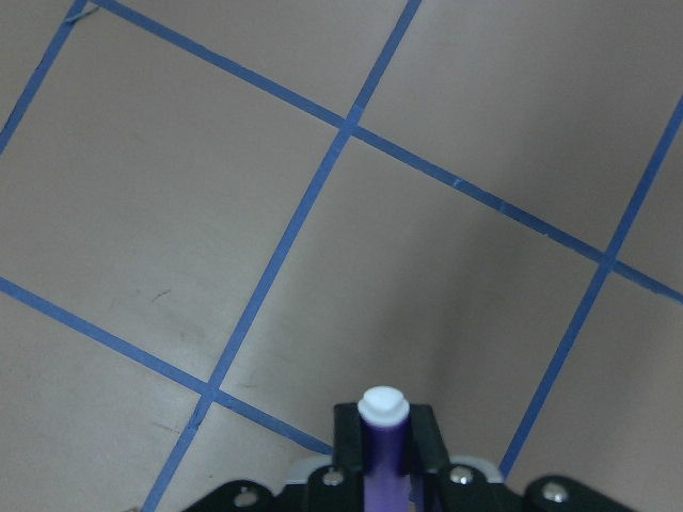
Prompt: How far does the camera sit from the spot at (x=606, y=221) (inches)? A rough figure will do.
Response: It's roughly 16 in from the lens.

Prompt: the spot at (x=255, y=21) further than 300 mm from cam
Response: Yep.

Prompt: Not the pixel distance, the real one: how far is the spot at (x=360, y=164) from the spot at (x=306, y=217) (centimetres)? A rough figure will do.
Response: That's roughly 6 cm.

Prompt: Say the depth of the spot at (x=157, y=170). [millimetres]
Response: Roughly 397 mm from the viewpoint.

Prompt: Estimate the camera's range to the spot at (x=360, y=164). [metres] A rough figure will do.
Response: It's 0.40 m away.

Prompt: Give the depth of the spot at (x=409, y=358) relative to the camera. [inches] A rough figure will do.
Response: 16 in or so.

